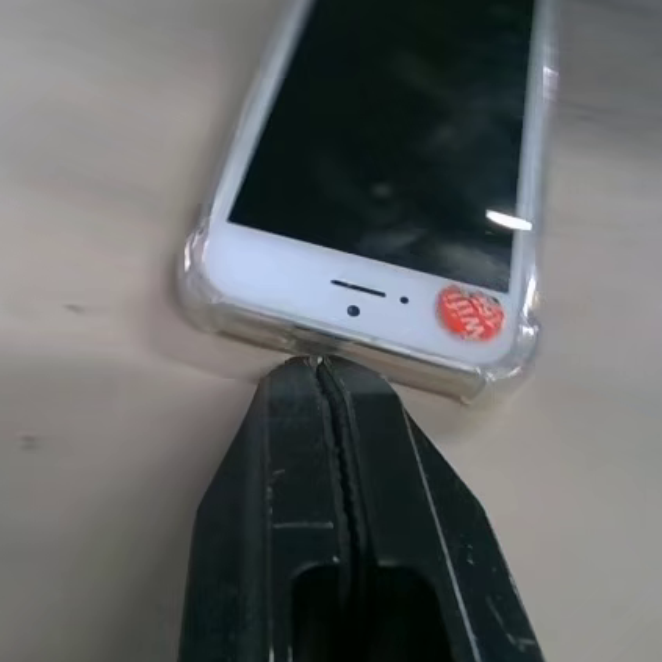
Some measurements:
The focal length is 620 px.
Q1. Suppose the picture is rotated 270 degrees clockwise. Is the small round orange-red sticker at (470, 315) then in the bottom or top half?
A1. Top

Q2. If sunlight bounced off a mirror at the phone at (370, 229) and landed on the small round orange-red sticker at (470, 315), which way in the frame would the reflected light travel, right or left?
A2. Right

